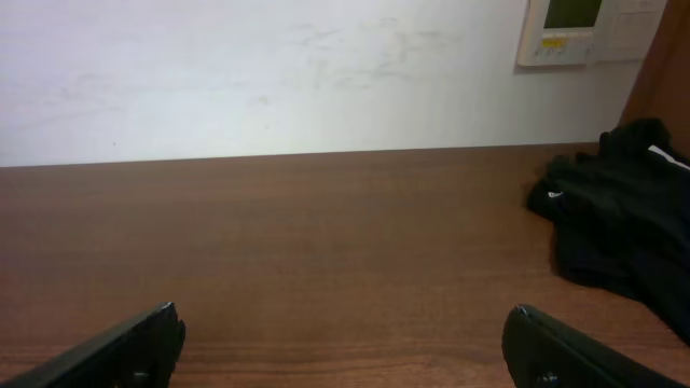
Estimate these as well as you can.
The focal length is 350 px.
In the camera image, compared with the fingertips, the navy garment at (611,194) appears higher.
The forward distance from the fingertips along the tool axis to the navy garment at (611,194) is 30.1 centimetres.
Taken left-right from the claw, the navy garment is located 31.6 centimetres right.
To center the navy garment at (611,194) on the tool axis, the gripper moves 31.6 centimetres right and 10.0 centimetres down.
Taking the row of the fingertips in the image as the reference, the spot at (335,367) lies below it.
